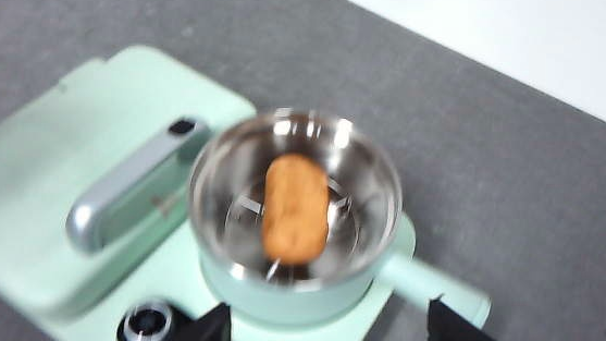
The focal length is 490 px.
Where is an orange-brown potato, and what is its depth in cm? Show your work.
Position in the image: (296, 195)
Endpoints: (264, 209), (326, 209)
Apparent size = 326 - 264 = 62 px
Actual size ≈ 4.6 cm
Distance = focal length · actual size / apparent size = 490 · 4.6 / 62 = 36.4 cm
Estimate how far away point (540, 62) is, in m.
0.653
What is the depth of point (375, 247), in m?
0.343
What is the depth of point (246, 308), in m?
0.365
